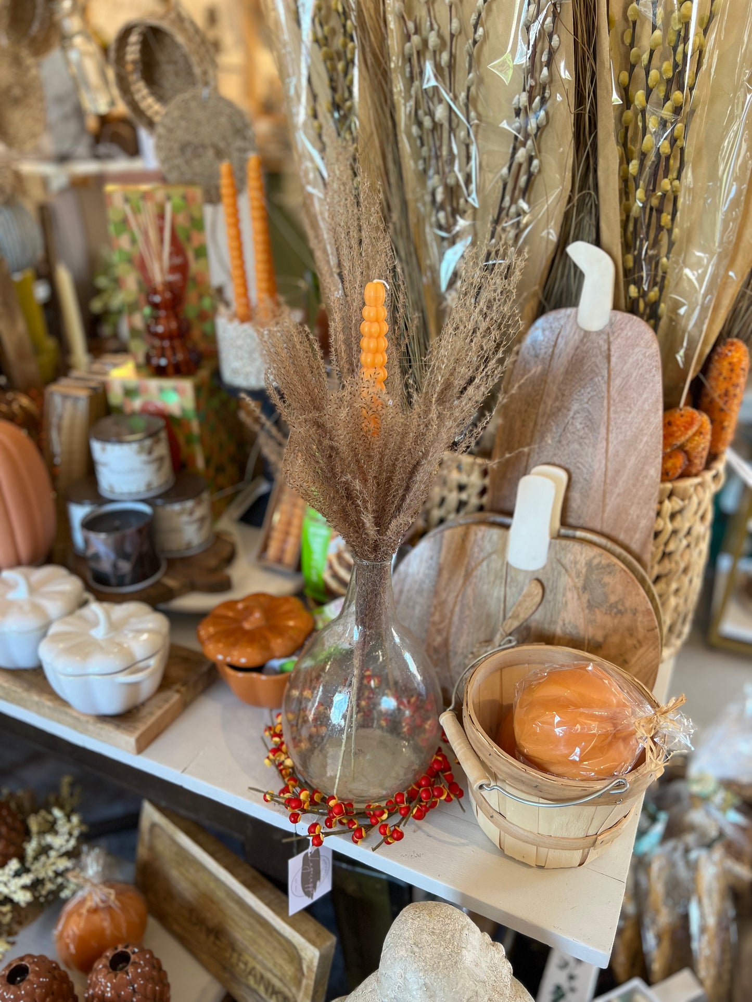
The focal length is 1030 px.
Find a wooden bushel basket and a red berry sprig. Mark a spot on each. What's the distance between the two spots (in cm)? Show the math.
Wooden bushel basket: at (527, 791), depth ≈ 95.9 cm
Red berry sprig: at (346, 809), depth ≈ 107.3 cm
Difference across the image ≈ 18.1 cm
Depth difference = 107.3 - 95.9 = 11.4 cm
Total distance = √(difference across the image² + depth difference²) = √(18.1² + 11.4²) = 21.4 cm
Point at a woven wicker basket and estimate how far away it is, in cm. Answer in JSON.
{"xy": [682, 548], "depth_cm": 125.0}
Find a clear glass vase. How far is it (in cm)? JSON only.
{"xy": [362, 700], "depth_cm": 106.8}
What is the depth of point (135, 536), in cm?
138.2
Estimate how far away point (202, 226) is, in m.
1.62
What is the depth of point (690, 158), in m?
1.07
